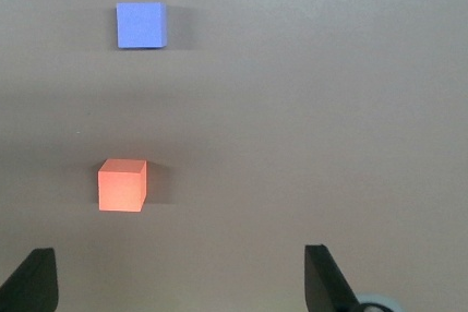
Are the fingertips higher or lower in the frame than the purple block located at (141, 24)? The fingertips are lower in the frame.
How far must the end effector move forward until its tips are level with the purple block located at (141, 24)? 0.421 m forward.
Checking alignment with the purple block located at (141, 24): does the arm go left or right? For the purple block located at (141, 24), it's left.
